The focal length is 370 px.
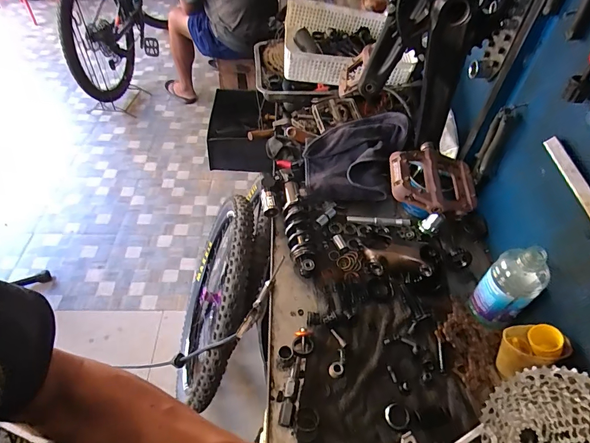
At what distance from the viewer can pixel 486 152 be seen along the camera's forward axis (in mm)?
695

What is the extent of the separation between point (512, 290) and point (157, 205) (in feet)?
5.61

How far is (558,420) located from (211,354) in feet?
2.29

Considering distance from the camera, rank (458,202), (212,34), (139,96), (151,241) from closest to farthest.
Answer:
(458,202)
(151,241)
(212,34)
(139,96)

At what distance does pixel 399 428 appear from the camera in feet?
1.72

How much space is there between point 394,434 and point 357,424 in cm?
5.3

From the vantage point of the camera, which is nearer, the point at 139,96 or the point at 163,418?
the point at 163,418

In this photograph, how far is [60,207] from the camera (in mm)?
1847

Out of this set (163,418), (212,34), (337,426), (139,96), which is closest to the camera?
(163,418)

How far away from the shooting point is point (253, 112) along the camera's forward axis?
1292 millimetres

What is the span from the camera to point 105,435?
0.36 m

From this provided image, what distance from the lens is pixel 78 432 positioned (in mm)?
354

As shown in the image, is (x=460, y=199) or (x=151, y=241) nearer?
(x=460, y=199)

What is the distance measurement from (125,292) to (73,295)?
0.22 meters

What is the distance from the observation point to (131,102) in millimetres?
2479

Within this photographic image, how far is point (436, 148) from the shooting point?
20.22 inches

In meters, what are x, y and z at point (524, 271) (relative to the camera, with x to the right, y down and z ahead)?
(0.334, 0.072, 0.541)

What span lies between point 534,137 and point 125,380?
2.232 feet

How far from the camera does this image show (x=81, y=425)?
355mm

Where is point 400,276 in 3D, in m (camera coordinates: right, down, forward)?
(0.192, 0.100, 0.676)

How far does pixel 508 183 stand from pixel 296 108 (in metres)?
0.54

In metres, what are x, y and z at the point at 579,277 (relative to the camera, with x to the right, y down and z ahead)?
(0.400, 0.079, 0.521)
